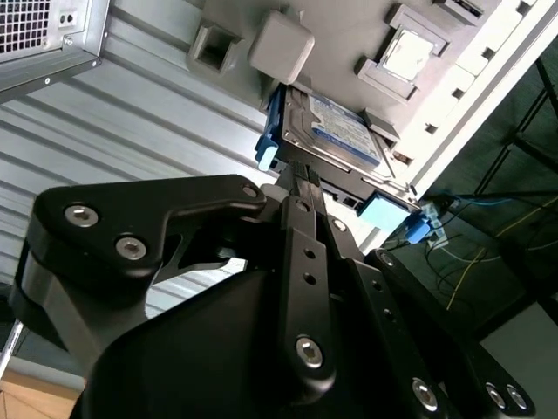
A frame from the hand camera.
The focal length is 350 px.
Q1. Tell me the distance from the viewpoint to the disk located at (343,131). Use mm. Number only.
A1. 263

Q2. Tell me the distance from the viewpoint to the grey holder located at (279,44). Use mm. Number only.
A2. 180

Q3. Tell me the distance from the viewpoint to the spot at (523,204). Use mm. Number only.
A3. 1287

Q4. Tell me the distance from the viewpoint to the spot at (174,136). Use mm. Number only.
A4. 365

